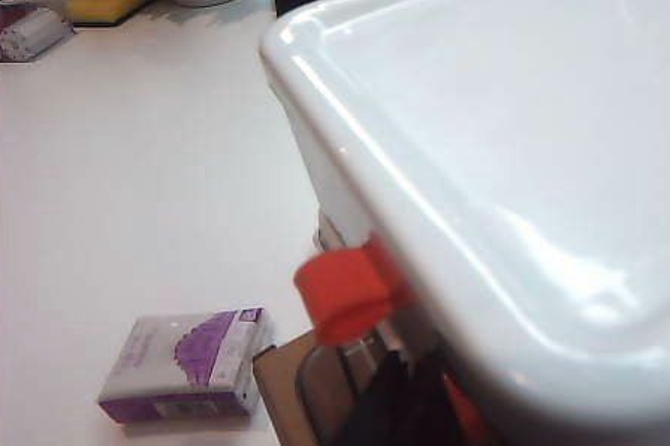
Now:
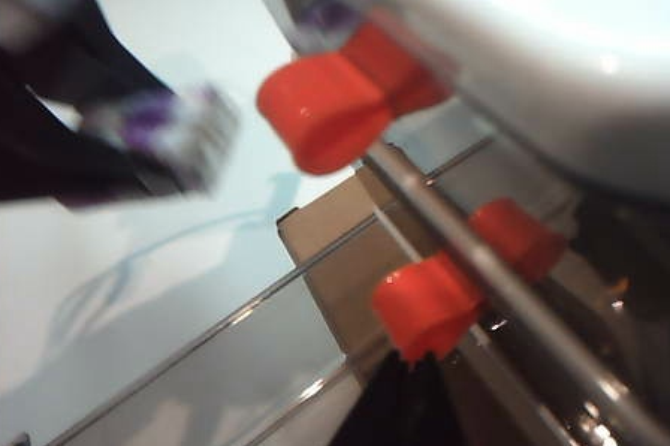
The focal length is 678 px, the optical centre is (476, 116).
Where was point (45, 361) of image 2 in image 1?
out of view
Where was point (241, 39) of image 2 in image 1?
[221, 147]
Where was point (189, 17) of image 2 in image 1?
[171, 117]
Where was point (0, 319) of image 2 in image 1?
out of view
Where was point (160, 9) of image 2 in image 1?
[143, 106]
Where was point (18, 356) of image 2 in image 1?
out of view
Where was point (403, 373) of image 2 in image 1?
on the gripper
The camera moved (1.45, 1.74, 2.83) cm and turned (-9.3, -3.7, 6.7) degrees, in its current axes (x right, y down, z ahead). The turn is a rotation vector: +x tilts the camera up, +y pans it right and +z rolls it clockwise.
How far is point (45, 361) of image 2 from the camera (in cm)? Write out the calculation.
Same point in image 1: out of view, so can't triangulate
Depth by eye ≈ 36.5 cm
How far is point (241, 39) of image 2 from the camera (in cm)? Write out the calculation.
Same point in image 1: (221, 147)
Lens distortion: small
Corrected for the turn = (221, 147) rotated by (9.3, 3.7, -6.7) degrees = (268, 64)
Parallax in x = 268 − 241 = 27 px
Pixels from centre = 268 − 476 = -208 px
Depth = (focal length × move right − pixels from centre × move ahead) / parallax = (678 × 1.45 − (-208) × 2.83) / 27 = (983.1 − (-588.64)) / 27 = 1571.74 / 27 = 58.2 cm
